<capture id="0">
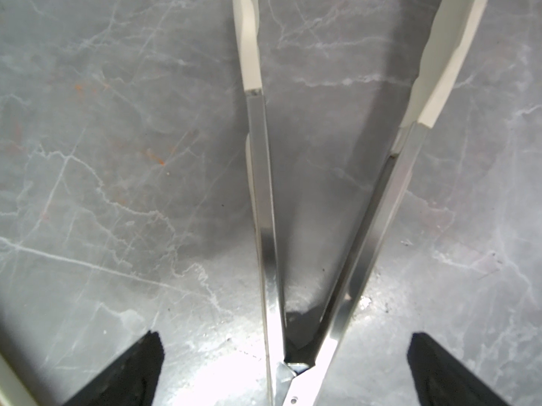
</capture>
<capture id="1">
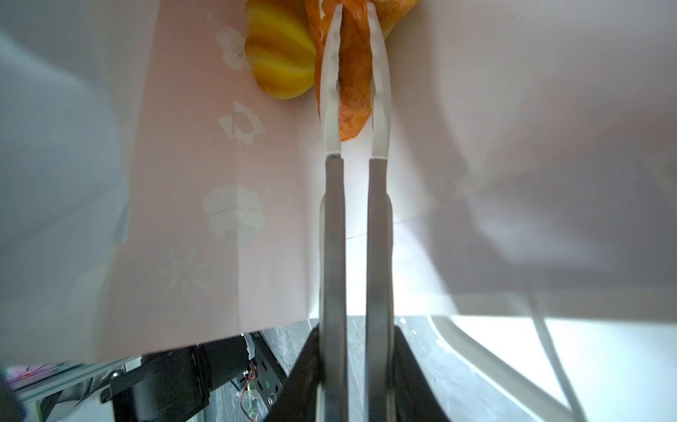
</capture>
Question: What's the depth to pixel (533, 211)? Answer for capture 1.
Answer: 5.0 in.

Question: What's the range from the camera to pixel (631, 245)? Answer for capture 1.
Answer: 4.2 in.

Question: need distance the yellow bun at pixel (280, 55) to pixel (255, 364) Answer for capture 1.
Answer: 15.2 in.

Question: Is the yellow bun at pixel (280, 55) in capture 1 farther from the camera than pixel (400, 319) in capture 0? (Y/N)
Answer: Y.

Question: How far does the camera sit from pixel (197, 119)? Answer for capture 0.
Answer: 4.7 in.

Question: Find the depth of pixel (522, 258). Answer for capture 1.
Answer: 5.2 in.

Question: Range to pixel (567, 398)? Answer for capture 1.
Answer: 5.0 in.

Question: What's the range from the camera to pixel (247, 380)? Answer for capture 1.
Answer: 14.8 in.

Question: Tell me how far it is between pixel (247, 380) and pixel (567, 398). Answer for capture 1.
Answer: 16.3 in.

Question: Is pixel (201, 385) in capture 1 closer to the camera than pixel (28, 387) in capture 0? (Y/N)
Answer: N.

